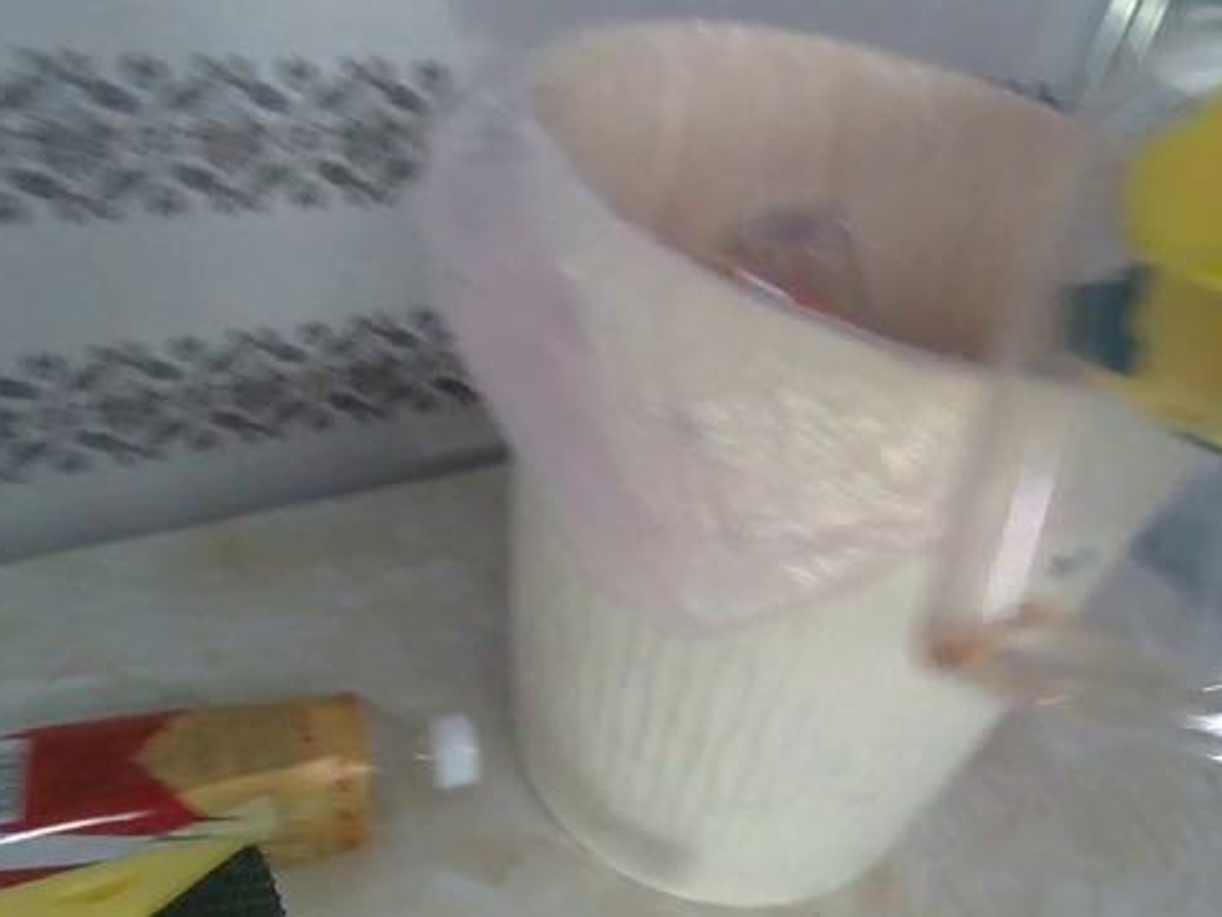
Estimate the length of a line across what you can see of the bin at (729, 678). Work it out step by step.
Actual size ~ 36.9 cm
Opposite edges: (654, 887), (766, 29)
Size in pixels = sqrt((766 - 654)**2 + (887 - 29)**2) = 865 px
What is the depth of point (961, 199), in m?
0.46
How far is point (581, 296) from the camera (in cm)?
24.3
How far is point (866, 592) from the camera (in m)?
0.29
